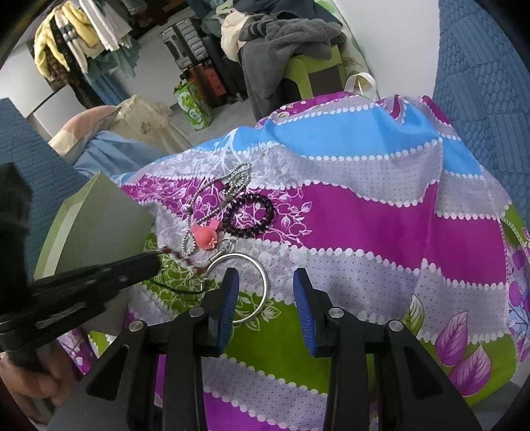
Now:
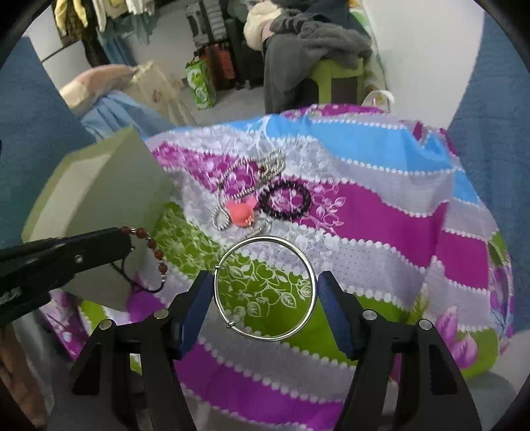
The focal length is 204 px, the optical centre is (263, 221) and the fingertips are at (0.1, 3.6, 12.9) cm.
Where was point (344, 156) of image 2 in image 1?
[311, 154]
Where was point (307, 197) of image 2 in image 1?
[270, 209]
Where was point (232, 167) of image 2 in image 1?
[198, 190]
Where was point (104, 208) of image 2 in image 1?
[88, 248]
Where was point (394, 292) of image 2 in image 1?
[371, 308]
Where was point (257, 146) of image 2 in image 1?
[222, 163]
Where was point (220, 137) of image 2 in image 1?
[189, 162]
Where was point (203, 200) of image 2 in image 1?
[174, 227]
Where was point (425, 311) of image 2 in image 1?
[420, 328]
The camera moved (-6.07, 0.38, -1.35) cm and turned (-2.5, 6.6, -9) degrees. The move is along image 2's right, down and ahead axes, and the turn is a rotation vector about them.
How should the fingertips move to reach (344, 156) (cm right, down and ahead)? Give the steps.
Match in image 1: (311, 154)
Lens distortion: too large to triangulate
Depth ≈ 23.8 cm
Right of the camera ≈ 10.4 cm
Down from the camera ≈ -8.3 cm
Offset = (right, down, depth) - fingertips = (10.4, -8.3, 23.8) - (0.1, 3.6, 12.9) = (10.3, -11.9, 10.9) cm
If I closed now, would that point be between the fingertips? no
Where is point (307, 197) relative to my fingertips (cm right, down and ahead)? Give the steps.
Match in image 1: (270, 209)
Lens distortion: small
Without the rotation = (270, 209) rotated by (2.5, -6.6, 9) degrees = (249, 199)
Parallax in x = 249 - 307 = -58 px
Pixels from centre = 249 - 263 = -14 px
Depth = (focal length × move right - pixels from centre × move ahead) / parallax = (204 × (-6.07) - (-14) × (-1.35)) / (-58) = (-1238.28 - 18.9) / (-58) = -1257.18 / (-58) = 21.7 cm
Right of the camera = (x - centre x) × depth / focal length = (307 - 263) × 21.7 / 204 = 4.7 cm
Down from the camera = (y - centre y) × depth / focal length = (197 - 221) × 21.7 / 204 = -2.6 cm
Offset = (right, down, depth) - fingertips = (4.7, -2.6, 21.7) - (0.1, 3.6, 12.9) = (4.6, -6.2, 8.8) cm
If I closed now, would that point be between the fingertips? no
